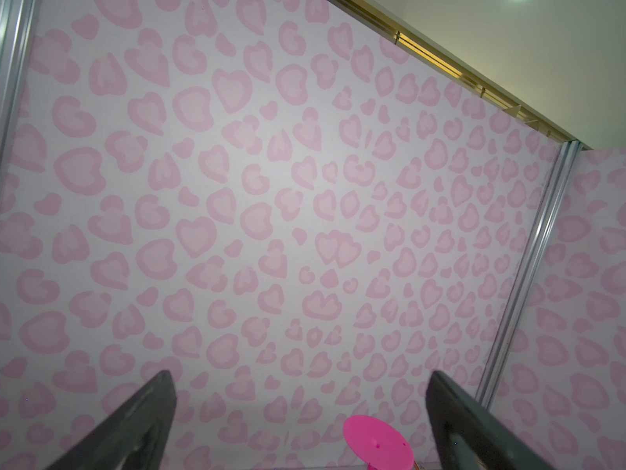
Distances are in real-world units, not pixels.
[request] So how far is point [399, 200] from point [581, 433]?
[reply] 66.8 cm
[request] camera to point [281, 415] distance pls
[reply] 60.7 cm
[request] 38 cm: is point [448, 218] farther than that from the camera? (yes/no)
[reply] Yes
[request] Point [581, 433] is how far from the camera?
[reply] 66.0 cm
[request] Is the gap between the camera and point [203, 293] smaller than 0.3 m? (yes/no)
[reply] No
